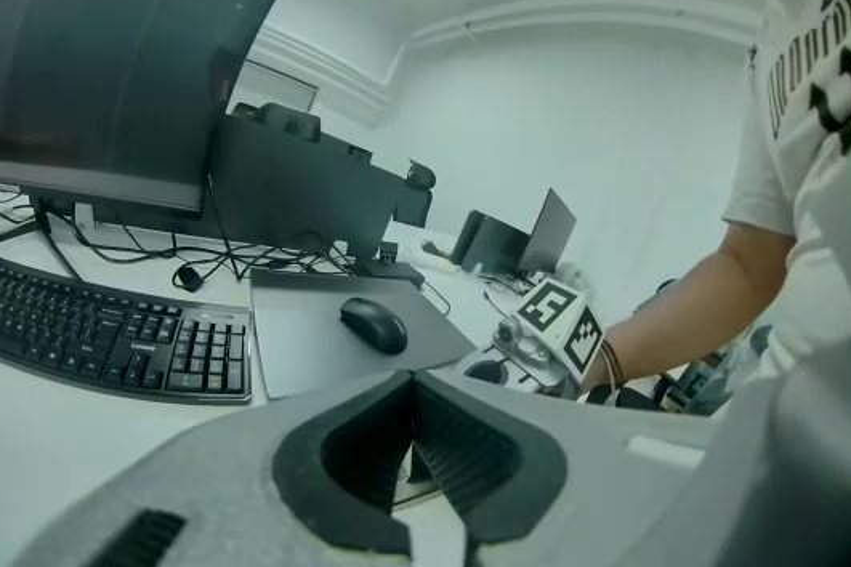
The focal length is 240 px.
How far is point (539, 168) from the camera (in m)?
1.741
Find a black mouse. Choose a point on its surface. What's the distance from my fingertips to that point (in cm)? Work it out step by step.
Where the fingertips would meet: at (427, 363), depth: about 11.0 cm
Black mouse: at (366, 317), depth: about 34.5 cm
Forward = object depth - fingertip depth = 34.5 - 11.0 = 23.5 cm
Right of the fingertips: about -7.3 cm
Down from the fingertips: about 4.3 cm
Distance = sqrt(forward^2 + right^2 + down^2) = sqrt(23.5^2 + (-7.3)^2 + 4.3^2) = 25.0 cm
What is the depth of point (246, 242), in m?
0.455
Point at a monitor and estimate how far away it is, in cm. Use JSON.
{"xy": [555, 226], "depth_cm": 109.1}
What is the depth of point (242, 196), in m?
0.411
